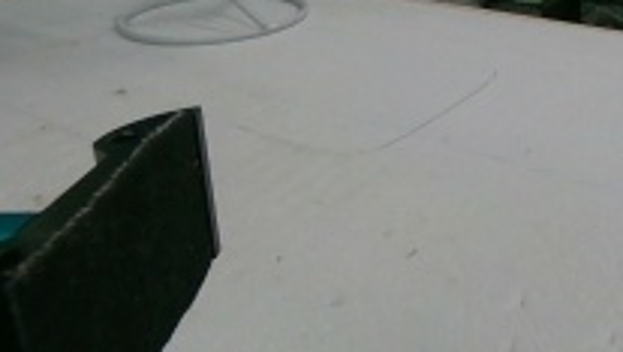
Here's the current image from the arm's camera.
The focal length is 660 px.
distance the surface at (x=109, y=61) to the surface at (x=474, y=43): 230 mm
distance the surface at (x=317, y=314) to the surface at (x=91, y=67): 281 mm
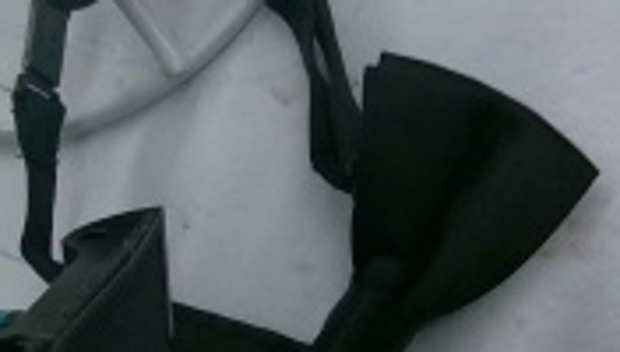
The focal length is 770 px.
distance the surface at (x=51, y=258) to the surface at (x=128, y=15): 58 mm
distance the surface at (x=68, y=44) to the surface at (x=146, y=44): 26 mm
